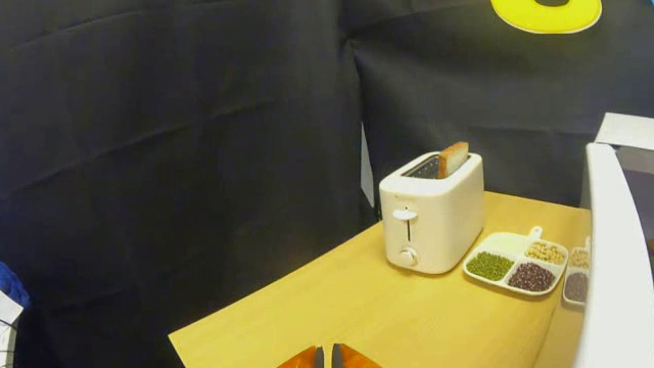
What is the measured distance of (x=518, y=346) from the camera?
0.294m

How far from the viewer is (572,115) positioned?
57.5cm

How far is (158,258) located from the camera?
2.269ft

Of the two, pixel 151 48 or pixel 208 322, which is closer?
pixel 208 322

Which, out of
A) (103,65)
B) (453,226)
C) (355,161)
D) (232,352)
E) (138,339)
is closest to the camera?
(232,352)

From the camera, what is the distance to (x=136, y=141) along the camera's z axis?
0.641 metres

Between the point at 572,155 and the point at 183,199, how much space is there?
0.888 meters

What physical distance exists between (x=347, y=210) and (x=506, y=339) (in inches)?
28.13

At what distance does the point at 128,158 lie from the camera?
635mm

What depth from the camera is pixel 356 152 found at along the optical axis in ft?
3.256

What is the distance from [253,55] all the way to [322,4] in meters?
0.305

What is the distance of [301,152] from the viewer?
884 millimetres

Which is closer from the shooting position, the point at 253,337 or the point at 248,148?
the point at 253,337

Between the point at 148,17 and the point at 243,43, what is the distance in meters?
0.255

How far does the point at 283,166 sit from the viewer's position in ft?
2.814

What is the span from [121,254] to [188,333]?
1.084ft

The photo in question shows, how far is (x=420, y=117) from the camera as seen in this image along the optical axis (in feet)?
2.898

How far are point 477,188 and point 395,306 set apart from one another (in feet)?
0.846

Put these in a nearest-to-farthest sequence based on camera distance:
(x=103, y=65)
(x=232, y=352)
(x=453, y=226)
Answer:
(x=232, y=352)
(x=453, y=226)
(x=103, y=65)

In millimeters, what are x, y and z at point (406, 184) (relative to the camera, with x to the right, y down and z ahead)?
(110, 0, 456)

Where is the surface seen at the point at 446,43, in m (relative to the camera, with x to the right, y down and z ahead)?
(0.299, -0.420, 0.752)

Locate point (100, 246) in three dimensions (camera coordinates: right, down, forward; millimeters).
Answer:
(-505, 145, 610)

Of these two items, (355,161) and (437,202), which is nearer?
(437,202)
